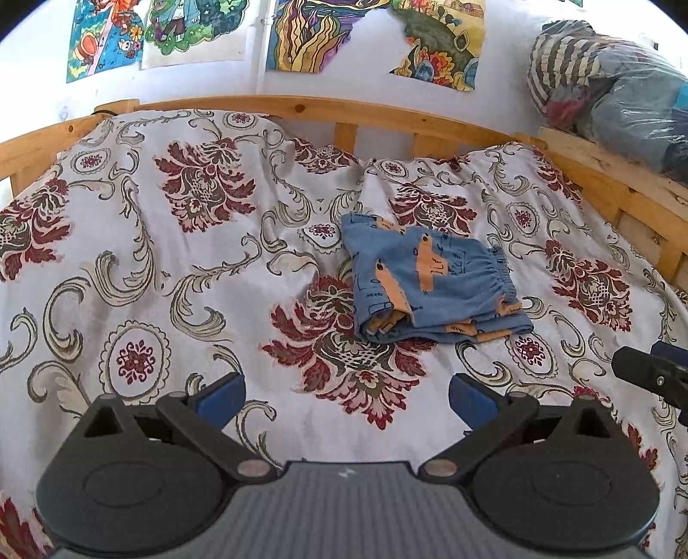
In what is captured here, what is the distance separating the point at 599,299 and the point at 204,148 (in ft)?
2.099

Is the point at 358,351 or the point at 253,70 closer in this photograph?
the point at 358,351

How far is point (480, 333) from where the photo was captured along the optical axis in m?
0.316

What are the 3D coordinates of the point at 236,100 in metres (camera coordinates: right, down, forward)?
(-0.232, -0.412, 0.551)

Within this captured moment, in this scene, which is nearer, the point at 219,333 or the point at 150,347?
the point at 150,347

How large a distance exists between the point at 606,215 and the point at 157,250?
2.690 feet

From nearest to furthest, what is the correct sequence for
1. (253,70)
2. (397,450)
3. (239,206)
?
1. (397,450)
2. (239,206)
3. (253,70)

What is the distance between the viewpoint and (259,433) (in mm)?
198

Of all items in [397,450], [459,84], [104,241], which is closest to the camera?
[397,450]

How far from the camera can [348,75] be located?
24.26 inches

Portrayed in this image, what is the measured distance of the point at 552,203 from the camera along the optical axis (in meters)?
0.506

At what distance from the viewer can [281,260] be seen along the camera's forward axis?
1.255 feet

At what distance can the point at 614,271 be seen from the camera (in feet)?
1.236

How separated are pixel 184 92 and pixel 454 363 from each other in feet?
2.502

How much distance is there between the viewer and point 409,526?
4.3cm

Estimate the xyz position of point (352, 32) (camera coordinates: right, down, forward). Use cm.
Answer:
(1.2, -60.9, 55.3)

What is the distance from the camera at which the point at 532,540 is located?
3.4 centimetres

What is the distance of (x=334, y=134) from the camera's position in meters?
0.643

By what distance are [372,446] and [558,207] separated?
56.1 cm

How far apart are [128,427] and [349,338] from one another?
0.246 metres

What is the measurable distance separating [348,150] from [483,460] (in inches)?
28.00

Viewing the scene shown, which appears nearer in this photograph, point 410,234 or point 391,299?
point 391,299

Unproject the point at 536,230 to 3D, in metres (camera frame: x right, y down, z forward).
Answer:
(0.331, -0.116, 0.481)
